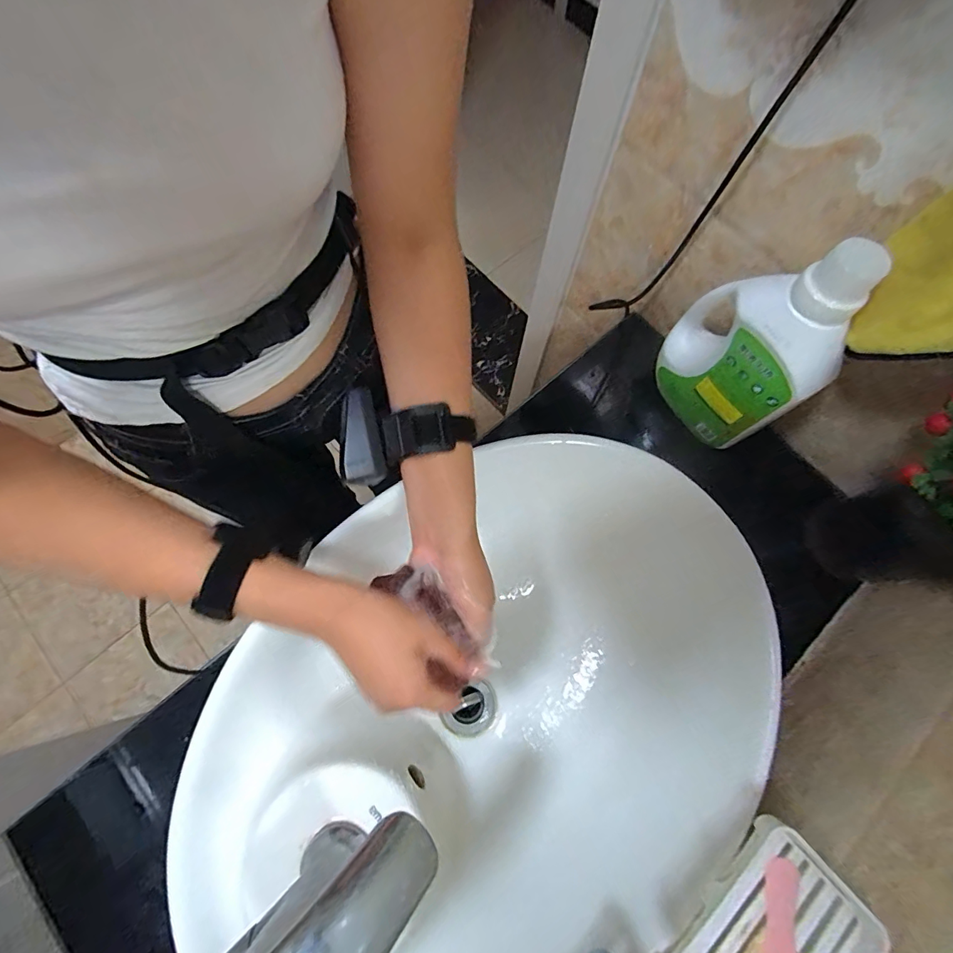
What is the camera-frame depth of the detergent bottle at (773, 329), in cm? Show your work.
Edges: (663, 398), (892, 260)
Real size across the view: about 30.1 cm
Apparent size = sqrt((892 - 663)^2 + (398 - 260)^2) = 267 px
Focal length: about 450 px
Depth = focal length * real size / apparent size = 450 * 30.1 / 267 = 50.7 cm
